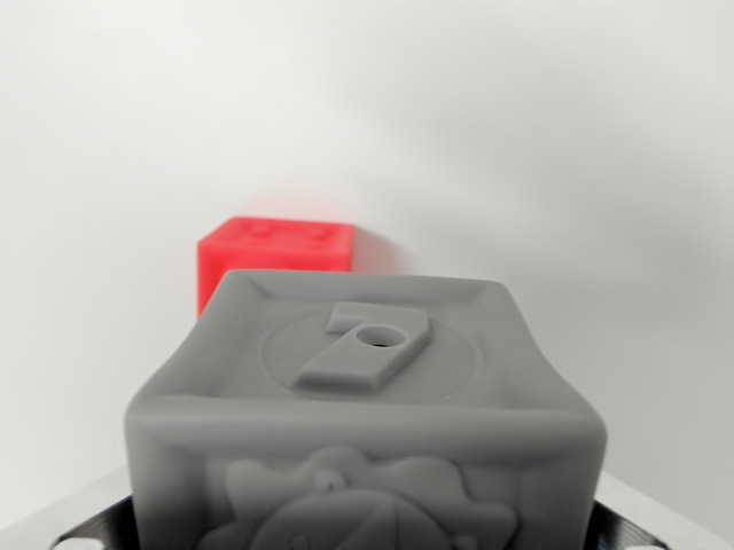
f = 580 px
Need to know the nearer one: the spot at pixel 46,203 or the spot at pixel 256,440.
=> spot at pixel 256,440
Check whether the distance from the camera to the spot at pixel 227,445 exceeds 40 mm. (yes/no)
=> yes
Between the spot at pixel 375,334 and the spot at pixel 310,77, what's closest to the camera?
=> spot at pixel 375,334
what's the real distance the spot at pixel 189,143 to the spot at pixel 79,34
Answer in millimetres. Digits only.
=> 59
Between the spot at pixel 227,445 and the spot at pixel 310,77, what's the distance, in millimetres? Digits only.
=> 201
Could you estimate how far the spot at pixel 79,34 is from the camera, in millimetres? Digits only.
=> 236
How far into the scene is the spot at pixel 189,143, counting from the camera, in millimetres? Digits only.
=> 248
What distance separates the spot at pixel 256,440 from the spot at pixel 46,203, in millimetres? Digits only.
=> 233
